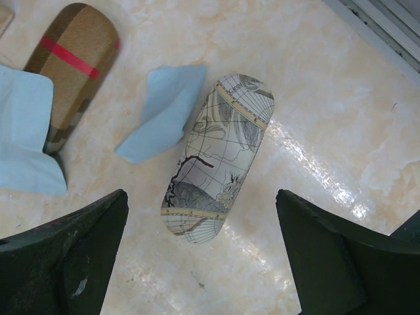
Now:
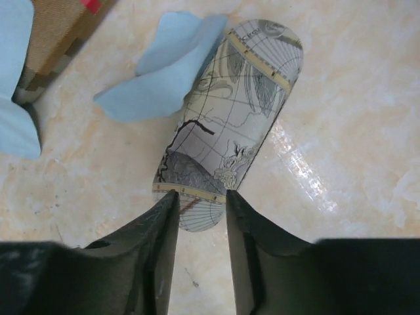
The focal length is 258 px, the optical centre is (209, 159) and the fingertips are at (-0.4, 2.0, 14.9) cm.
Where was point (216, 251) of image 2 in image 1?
[215, 254]
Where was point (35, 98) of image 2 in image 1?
[59, 147]
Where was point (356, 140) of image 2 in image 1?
[317, 144]
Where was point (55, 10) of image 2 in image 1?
[67, 82]
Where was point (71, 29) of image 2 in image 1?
[79, 93]
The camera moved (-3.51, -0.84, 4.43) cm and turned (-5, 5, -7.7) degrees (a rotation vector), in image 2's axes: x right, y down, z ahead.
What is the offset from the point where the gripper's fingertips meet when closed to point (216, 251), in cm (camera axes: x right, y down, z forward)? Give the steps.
Same point in image 1: (215, 254)
Lens distortion: small
Corrected for the turn = (215, 254) rotated by (5, -5, 7.7) degrees = (182, 228)
Shift in x = 182 − 216 = -34 px
Pixels from centre = 182 − 209 = -27 px
Depth = (focal length × move right − pixels from centre × move ahead) ÷ shift = (258 × (-3.51) − (-27) × 4.43) ÷ (-34) = (-905.58 − (-119.61)) ÷ (-34) = -785.97 ÷ (-34) = 23.1 cm
Right of the camera = (x − centre x) × depth ÷ focal length = (216 − 209) × 23.1 ÷ 258 = 0.6 cm
Down from the camera = (y − centre y) × depth ÷ focal length = (251 − 159) × 23.1 ÷ 258 = 8.2 cm
Offset = (right, down, depth) − fingertips = (0.6, 8.2, 23.1) − (-0.4, 2.0, 14.9) = (1.0, 6.2, 8.2) cm
Would closing now pinch that exact spot? no
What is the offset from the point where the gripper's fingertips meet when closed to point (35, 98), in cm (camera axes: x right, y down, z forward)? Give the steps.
Same point in image 1: (59, 147)
Lens distortion: small
Corrected for the turn = (59, 147) rotated by (5, -5, 7.7) degrees = (30, 100)
Shift in x = 30 − 35 = -5 px, too small to triangulate
Estimated depth ≈ 20.6 cm
Right of the camera ≈ -14.1 cm
Down from the camera ≈ -4.9 cm
Offset = (right, down, depth) − fingertips = (-14.1, -4.9, 20.6) − (-0.4, 2.0, 14.9) = (-13.7, -6.9, 5.7) cm
Would closing now pinch that exact spot? no
